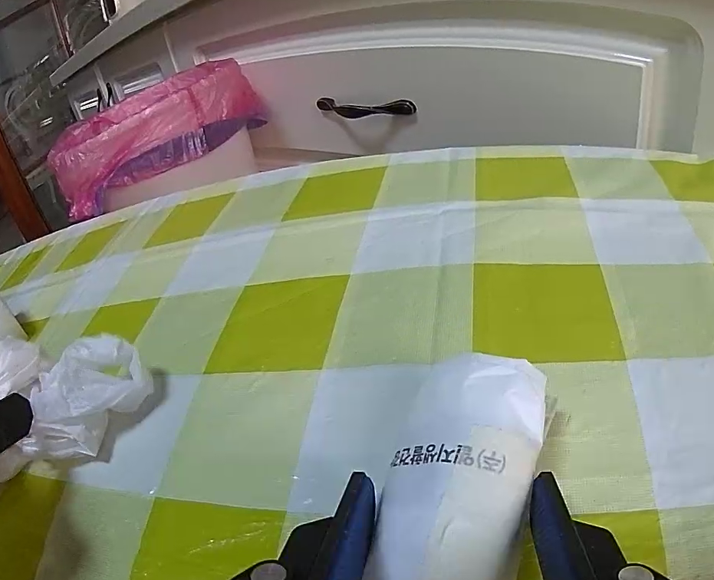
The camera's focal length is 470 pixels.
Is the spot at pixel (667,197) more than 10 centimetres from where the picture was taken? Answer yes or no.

Yes

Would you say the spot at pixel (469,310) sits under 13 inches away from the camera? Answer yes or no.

Yes

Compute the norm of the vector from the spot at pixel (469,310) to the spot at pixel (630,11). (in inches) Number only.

9.6

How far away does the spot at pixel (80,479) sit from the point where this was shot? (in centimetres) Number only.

16.8

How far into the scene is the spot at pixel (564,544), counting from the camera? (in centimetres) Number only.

7.3

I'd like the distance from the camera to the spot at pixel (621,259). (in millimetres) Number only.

187

